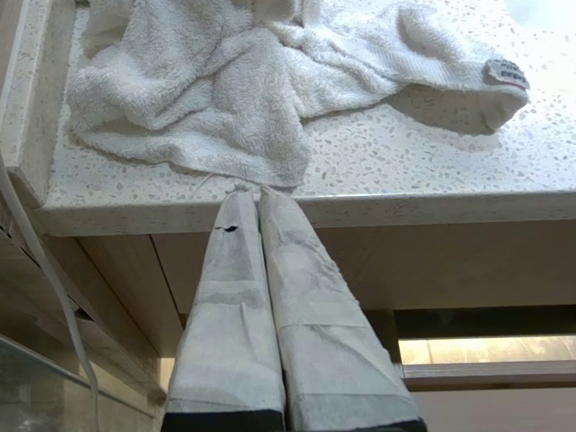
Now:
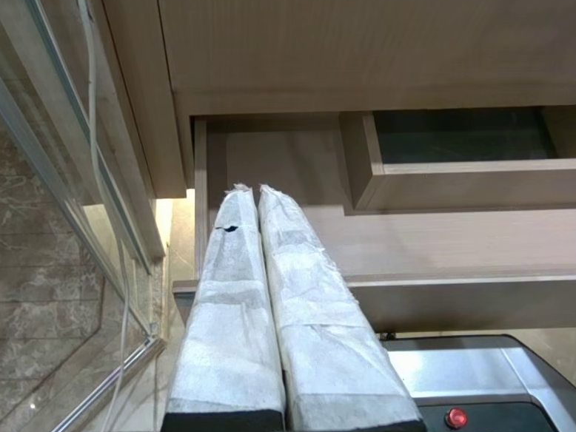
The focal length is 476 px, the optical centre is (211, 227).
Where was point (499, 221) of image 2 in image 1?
[524, 395]
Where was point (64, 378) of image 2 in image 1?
out of view
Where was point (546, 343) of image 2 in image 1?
out of view
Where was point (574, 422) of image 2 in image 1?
out of view
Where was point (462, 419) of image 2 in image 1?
out of view
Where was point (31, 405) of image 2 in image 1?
out of view
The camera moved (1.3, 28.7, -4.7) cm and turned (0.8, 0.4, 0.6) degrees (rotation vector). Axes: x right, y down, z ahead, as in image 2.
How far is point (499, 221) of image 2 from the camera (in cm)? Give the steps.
Same point in image 1: (524, 395)
Lens distortion: too large to triangulate
Depth ≈ 80.2 cm
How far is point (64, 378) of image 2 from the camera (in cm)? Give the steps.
Same point in image 1: out of view, so can't triangulate
Depth ≈ 89.1 cm
